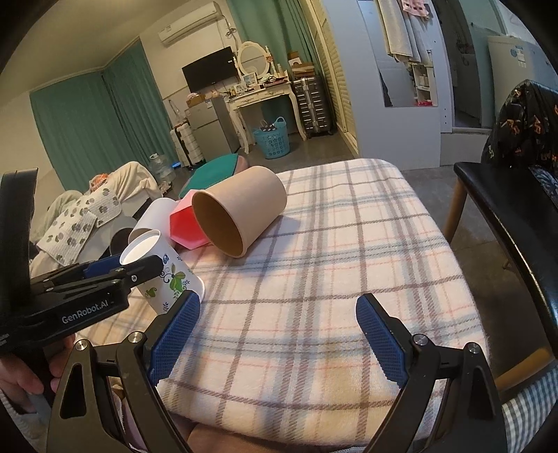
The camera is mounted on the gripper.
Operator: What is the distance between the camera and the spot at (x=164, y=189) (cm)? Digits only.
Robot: 226.2
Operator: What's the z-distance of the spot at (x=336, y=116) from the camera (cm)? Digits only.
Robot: 204.7
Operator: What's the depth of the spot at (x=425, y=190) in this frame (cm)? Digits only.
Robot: 102.5
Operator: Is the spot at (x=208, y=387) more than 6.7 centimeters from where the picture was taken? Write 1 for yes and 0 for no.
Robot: 1
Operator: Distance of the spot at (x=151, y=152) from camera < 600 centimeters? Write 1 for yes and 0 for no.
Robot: 1
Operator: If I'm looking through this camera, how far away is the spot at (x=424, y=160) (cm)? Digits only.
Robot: 114.9
